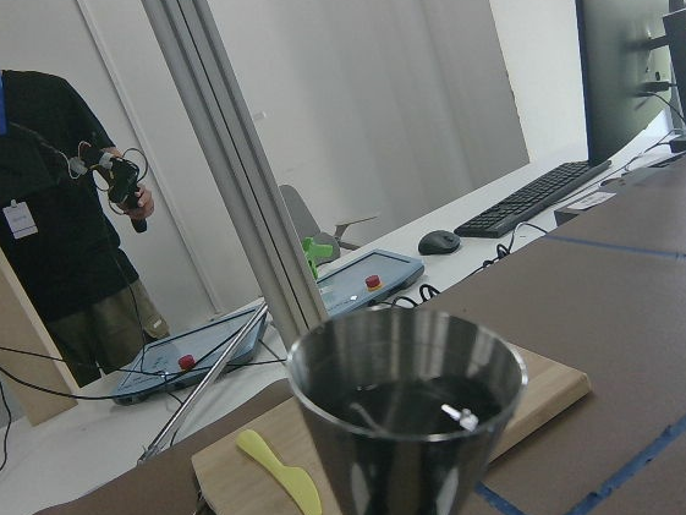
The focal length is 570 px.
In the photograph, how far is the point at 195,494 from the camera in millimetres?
564

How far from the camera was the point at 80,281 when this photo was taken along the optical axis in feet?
4.926

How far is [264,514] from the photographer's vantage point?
471mm

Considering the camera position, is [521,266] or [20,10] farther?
[20,10]

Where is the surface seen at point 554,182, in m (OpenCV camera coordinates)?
(0.512, -0.181, 1.365)

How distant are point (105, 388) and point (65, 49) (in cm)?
160.1

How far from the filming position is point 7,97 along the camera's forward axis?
149.3cm

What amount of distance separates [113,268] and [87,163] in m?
0.453

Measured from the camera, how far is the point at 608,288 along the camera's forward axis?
64.8cm

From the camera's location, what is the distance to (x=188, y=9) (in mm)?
589

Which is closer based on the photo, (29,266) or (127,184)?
(127,184)

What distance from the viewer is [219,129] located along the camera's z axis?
619 millimetres

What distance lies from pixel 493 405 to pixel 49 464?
1.016m

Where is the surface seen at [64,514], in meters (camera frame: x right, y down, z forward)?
(-0.297, 0.274, 0.612)

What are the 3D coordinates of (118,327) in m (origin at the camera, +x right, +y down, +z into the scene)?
(-0.602, 0.186, 1.536)

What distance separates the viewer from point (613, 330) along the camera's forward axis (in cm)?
56.6

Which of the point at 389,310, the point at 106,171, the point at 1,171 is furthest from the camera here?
the point at 106,171

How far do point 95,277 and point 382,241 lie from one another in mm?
761

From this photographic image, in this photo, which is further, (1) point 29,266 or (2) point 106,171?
(1) point 29,266

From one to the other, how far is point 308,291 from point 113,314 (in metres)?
1.032

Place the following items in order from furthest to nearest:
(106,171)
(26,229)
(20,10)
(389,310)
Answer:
1. (20,10)
2. (26,229)
3. (106,171)
4. (389,310)

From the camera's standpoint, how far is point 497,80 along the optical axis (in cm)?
231.8

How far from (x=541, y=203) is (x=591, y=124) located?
0.327 meters
